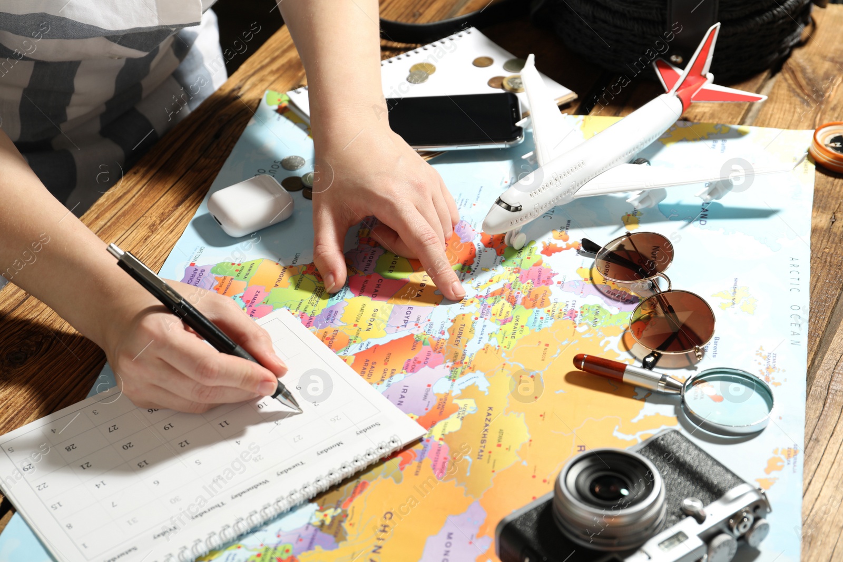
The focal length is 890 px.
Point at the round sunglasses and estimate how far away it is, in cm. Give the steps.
Position in the image: (654, 305)
Edge pixels: (615, 239), (698, 359)
Apparent span = sqrt((698 - 615)**2 + (359 - 239)**2) = 146 px
Physical span ~ 11.0 cm
Distance from the camera = focal length * physical span / apparent span = 890 * 11.0 / 146 = 67.1 cm
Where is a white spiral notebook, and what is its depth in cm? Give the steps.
Position in the image: (449, 72)
Edge pixels: (286, 92), (570, 90)
Apparent span = sqrt((570 - 286)**2 + (92 - 90)**2) = 284 px
Physical span ~ 29.3 cm
Distance from the camera = focal length * physical span / apparent span = 890 * 29.3 / 284 = 91.8 cm
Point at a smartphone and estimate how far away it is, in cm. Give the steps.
Position in the image: (457, 120)
Edge pixels: (390, 120), (519, 120)
Apparent span = 519 - 390 = 129 px
Physical span ~ 12.4 cm
Distance from the camera = focal length * physical span / apparent span = 890 * 12.4 / 129 = 85.6 cm
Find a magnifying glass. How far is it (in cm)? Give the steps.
Position in the image: (701, 394)
Edge pixels: (574, 359), (770, 411)
Apparent span = sqrt((770 - 574)**2 + (411 - 359)**2) = 203 px
Physical span ~ 14.1 cm
Distance from the camera = focal length * physical span / apparent span = 890 * 14.1 / 203 = 61.8 cm
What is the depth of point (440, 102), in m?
0.87
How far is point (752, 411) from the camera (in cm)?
60.8
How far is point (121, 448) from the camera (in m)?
0.61
